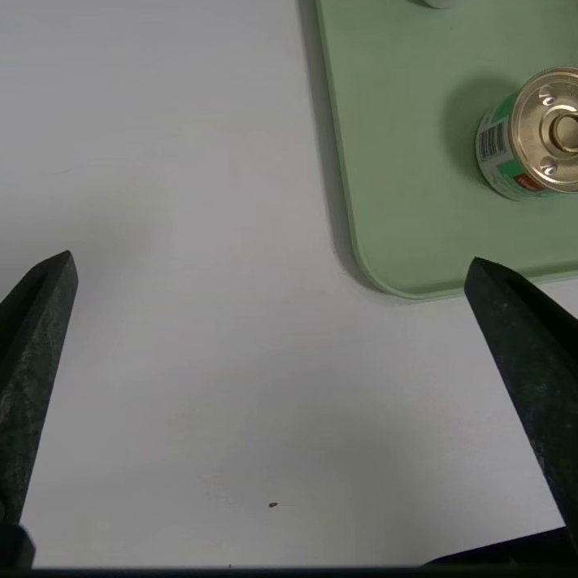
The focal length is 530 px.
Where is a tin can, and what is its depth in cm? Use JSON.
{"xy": [551, 133], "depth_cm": 26.8}
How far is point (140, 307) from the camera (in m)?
0.269
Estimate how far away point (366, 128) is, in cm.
29.0
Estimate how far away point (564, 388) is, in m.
0.086
